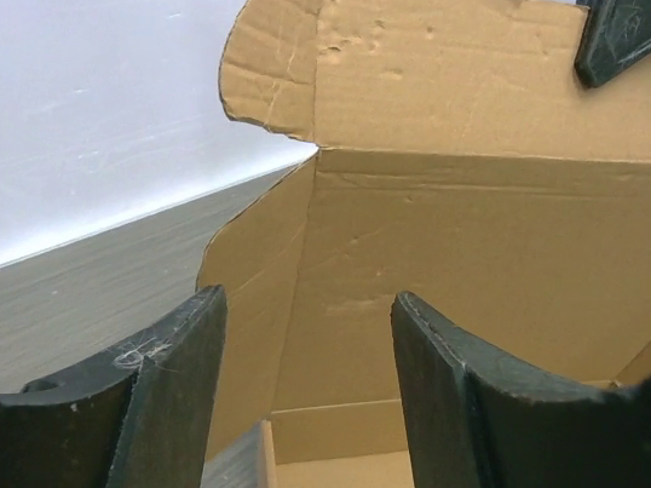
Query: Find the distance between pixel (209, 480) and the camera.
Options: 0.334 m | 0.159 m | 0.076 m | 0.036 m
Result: 0.334 m
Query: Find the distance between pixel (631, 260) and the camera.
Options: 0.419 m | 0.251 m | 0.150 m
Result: 0.251 m
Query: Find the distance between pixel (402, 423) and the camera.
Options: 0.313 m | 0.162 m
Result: 0.313 m
